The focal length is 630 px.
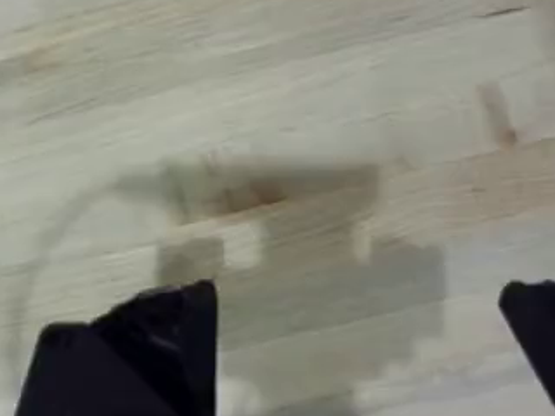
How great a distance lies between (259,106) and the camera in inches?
17.26

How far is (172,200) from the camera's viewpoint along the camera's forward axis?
43.0 centimetres

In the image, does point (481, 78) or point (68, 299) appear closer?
point (68, 299)

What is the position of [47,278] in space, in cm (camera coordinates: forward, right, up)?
(42.0, -15.8, -4.8)

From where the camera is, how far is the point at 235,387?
0.427 metres

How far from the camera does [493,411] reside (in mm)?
443

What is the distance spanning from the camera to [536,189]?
17.83 inches

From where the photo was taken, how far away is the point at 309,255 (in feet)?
1.433

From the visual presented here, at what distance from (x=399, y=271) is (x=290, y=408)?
12.1cm

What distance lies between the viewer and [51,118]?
0.425 m

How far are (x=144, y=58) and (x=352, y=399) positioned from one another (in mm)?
275

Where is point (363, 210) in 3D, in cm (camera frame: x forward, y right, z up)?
(44.1, 5.8, -0.2)

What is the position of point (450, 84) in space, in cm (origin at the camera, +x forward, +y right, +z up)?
(45.1, 11.6, 8.4)

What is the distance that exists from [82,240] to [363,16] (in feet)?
0.805

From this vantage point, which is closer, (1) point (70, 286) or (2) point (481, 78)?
(1) point (70, 286)

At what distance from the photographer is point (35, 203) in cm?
42.2

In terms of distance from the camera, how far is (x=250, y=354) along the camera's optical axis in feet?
1.410

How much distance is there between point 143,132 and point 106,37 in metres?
0.070

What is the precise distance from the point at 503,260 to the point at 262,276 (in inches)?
6.51
